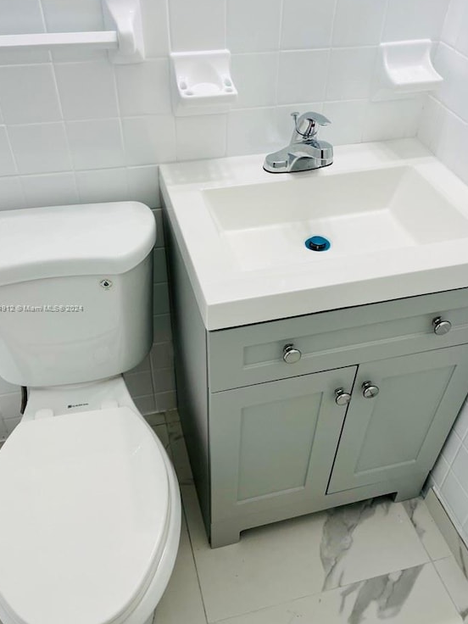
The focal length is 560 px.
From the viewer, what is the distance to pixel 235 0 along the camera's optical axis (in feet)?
3.41

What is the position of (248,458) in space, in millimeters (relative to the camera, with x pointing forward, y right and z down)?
(1216, 32, 317)

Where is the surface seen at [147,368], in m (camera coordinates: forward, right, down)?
(1.59, -0.25, 0.16)

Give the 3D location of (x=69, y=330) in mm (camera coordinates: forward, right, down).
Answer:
(1162, -339, 37)

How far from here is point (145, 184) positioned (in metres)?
1.24

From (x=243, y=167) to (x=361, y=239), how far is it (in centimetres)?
30

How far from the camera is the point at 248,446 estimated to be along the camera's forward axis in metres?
1.19

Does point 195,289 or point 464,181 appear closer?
point 195,289

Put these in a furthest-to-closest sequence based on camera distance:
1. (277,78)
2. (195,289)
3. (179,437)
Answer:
(179,437), (277,78), (195,289)

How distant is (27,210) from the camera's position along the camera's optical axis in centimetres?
116

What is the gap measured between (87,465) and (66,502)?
78mm

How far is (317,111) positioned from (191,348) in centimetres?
59

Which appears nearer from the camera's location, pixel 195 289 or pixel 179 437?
pixel 195 289

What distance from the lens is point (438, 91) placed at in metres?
1.22

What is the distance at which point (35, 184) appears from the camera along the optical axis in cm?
118

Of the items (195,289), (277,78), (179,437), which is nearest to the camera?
(195,289)

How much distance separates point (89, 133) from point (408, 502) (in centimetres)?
125

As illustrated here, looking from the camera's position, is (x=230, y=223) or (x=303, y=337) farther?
(x=230, y=223)

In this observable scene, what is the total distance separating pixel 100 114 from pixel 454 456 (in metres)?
1.14

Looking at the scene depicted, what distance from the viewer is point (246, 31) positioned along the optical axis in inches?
42.6

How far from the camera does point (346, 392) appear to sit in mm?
1150

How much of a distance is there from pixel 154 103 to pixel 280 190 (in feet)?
1.02

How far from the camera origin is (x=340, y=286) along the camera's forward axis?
3.11ft
